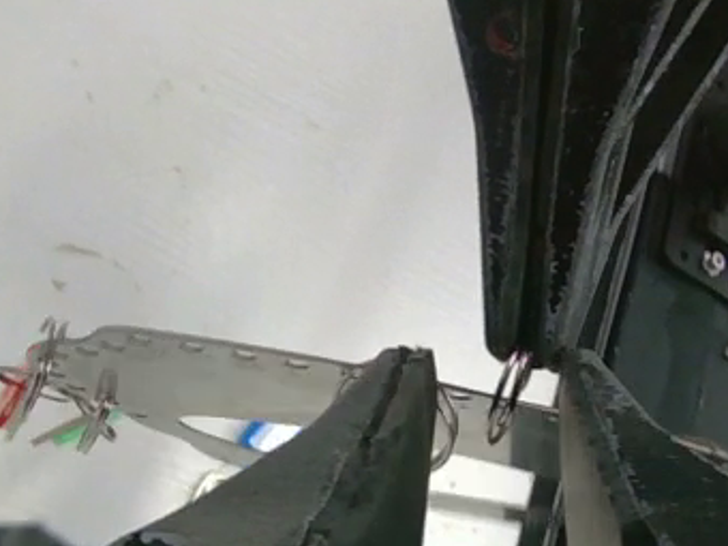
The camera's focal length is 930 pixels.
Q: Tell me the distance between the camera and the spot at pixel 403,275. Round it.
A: 18 inches
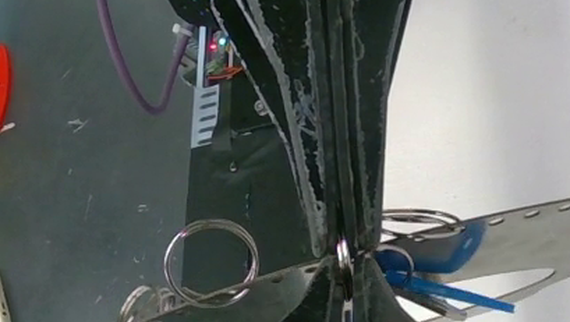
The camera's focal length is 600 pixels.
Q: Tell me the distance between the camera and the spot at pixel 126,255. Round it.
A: 22 inches
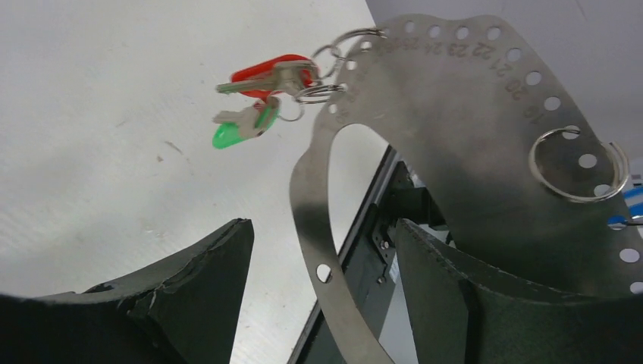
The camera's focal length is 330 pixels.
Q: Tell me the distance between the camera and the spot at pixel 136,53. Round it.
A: 10 inches
